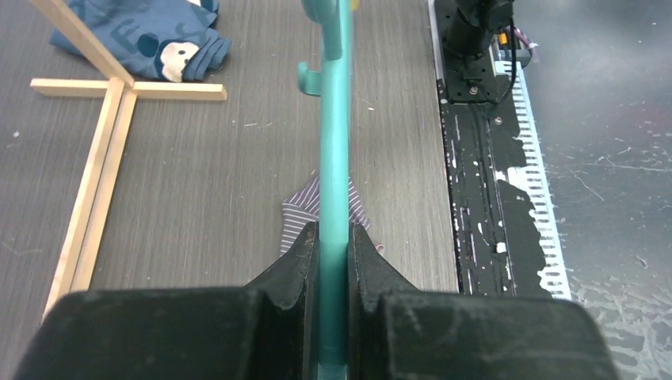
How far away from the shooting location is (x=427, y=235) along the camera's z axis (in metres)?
0.428

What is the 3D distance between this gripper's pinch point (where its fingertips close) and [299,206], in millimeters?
293

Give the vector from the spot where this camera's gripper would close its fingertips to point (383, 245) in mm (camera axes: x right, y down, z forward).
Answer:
(62, 48, 275)

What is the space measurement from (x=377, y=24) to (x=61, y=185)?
50.8cm

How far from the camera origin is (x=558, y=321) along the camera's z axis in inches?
1.28

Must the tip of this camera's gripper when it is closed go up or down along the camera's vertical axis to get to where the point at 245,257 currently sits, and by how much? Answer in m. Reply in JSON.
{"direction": "down", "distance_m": 0.063}

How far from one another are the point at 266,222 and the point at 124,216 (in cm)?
18.4

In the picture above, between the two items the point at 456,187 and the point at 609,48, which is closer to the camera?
the point at 456,187

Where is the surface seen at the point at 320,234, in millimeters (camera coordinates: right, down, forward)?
(-5, 15, 123)

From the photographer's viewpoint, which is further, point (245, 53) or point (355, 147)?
point (245, 53)

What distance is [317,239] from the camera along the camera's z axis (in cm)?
12.2

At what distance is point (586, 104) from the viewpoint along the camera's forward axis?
0.485 metres

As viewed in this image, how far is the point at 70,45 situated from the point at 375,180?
487 millimetres

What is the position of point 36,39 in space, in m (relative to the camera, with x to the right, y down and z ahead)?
(-0.466, -0.237, 0.529)

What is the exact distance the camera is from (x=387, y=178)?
45.3cm

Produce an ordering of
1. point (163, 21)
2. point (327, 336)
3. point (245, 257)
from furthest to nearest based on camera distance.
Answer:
point (163, 21) → point (245, 257) → point (327, 336)

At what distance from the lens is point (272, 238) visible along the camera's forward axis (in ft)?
1.405

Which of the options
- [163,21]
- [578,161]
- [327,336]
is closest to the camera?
[327,336]

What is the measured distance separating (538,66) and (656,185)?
224 millimetres

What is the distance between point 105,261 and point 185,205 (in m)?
0.116

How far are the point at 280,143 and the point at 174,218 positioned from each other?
16.8 cm

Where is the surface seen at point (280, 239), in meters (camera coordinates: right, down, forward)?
(-0.068, 0.059, 0.428)

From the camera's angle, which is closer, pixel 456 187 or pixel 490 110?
pixel 456 187

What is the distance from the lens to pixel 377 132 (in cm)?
47.5

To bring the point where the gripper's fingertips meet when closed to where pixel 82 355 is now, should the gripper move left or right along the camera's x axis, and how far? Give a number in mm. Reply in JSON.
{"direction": "left", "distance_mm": 20}

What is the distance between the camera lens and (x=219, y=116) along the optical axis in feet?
1.589

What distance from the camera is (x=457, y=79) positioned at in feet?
1.607
